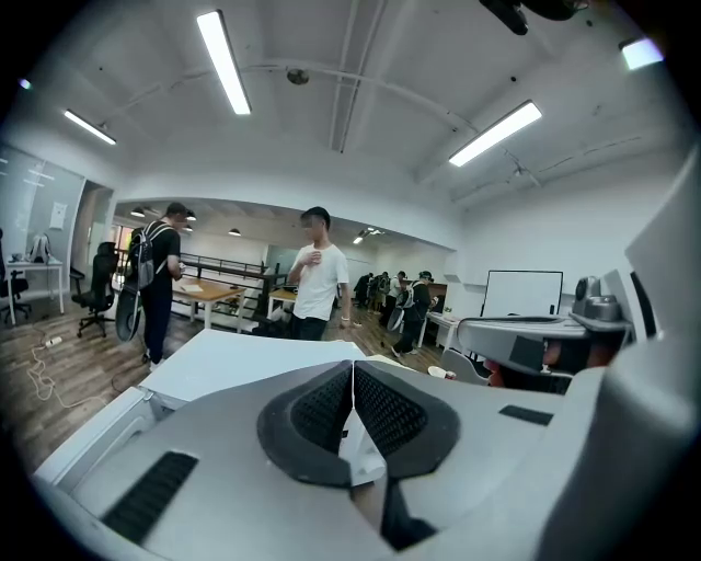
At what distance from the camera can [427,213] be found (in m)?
2.902

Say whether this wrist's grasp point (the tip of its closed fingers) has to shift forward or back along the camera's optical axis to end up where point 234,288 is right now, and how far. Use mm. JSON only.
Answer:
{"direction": "forward", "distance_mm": 1978}

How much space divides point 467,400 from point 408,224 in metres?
3.161

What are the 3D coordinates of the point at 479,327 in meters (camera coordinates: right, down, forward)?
(0.101, 0.038, 0.110)

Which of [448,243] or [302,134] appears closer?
[302,134]

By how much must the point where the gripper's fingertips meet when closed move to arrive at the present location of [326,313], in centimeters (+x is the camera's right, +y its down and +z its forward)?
(-21.1, 23.0, 122.7)

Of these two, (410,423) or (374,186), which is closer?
(410,423)

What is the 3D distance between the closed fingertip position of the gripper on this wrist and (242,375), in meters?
0.278

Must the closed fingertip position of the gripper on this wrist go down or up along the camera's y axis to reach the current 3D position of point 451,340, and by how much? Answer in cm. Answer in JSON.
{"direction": "down", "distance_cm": 101.4}

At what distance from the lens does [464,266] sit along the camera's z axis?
116.47 inches

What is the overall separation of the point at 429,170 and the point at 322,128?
195.2 centimetres

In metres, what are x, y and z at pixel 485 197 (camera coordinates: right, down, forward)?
(2.569, -1.573, 2.459)

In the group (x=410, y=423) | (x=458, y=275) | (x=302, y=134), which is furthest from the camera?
(x=458, y=275)

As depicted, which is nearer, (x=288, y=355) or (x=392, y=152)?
(x=288, y=355)

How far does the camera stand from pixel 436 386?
0.208ft

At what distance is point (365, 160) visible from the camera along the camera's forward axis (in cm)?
260.5

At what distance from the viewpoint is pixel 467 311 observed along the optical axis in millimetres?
2745

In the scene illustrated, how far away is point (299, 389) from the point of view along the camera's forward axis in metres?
0.064

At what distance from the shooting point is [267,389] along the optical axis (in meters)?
0.062

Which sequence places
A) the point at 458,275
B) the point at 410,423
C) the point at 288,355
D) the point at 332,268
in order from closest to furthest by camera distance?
the point at 410,423 → the point at 288,355 → the point at 332,268 → the point at 458,275

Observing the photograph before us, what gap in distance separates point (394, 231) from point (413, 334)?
183.7 cm

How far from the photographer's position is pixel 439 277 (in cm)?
353.9

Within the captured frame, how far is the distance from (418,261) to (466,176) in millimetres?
2398

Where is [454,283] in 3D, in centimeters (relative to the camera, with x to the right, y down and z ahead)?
(219.2, 7.6, 321.1)

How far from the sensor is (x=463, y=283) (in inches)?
114.90

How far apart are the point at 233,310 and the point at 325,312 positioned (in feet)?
7.788

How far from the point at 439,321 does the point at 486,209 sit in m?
2.360
